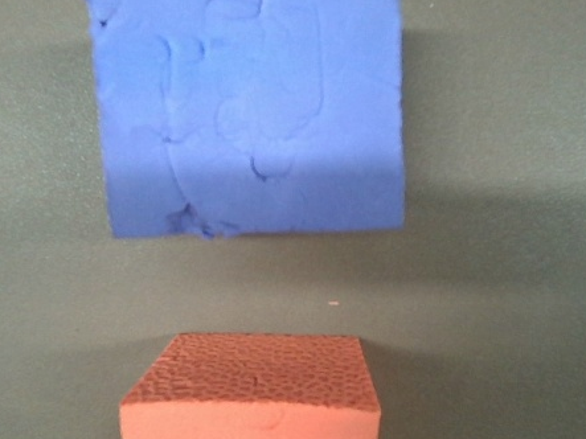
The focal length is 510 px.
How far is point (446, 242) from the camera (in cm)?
16.3
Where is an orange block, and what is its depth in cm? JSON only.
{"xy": [246, 407], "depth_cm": 11.5}
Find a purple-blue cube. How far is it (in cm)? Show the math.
Pixel: (253, 97)
Edges: (99, 103), (400, 95)
Span in pixels = sqrt((400 - 99)^2 + (103 - 95)^2) = 301 px
Physical span: about 5.9 cm
Depth = focal length * physical span / span in pixels = 510 * 5.9 / 301 = 10.0 cm
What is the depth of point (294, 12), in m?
0.10
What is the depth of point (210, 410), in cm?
11.5
